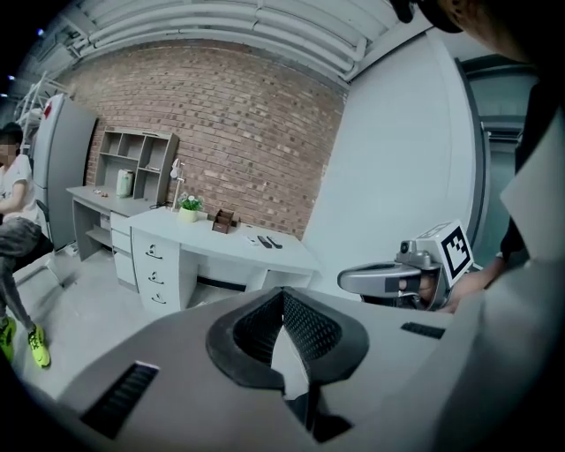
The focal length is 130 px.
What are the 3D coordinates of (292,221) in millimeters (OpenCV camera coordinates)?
(123, -28, 1332)

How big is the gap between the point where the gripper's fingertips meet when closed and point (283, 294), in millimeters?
12

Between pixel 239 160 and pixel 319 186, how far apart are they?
80.1 centimetres

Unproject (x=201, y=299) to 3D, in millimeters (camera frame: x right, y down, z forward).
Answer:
(-732, 708, 1039)

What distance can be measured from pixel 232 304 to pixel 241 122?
1.337 m

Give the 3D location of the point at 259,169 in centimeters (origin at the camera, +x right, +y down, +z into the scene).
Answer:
(-18.1, -48.1, 113.0)

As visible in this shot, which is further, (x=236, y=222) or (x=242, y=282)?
(x=242, y=282)

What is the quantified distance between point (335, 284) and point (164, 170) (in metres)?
1.586

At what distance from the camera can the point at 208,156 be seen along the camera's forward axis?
99.5 cm

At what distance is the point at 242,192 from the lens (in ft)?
3.760

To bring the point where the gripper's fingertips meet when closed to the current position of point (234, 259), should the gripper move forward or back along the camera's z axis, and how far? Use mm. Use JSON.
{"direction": "forward", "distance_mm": 545}

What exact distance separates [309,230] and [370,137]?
98.3 centimetres

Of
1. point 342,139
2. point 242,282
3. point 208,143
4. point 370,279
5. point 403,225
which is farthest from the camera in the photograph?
point 242,282

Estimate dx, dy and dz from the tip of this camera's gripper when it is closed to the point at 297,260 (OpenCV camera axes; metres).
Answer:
(0.098, 0.182, 0.715)

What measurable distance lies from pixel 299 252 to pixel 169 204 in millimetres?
1136

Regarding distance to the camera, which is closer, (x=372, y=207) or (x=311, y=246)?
(x=372, y=207)

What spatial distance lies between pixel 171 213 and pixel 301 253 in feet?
3.326

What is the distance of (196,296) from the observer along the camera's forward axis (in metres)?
1.050

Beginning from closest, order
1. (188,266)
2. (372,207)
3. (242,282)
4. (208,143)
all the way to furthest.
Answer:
1. (372,207)
2. (188,266)
3. (208,143)
4. (242,282)

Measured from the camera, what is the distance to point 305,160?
1196 mm

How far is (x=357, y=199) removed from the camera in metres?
0.848

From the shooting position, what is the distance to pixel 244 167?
109.3 centimetres

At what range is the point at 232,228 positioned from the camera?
995mm

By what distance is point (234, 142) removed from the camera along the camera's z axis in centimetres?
101.4

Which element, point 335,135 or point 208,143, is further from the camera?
point 335,135

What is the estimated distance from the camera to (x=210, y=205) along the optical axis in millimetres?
1109

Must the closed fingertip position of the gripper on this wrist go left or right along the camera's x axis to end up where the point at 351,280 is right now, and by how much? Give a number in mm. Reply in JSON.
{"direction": "right", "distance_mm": 82}
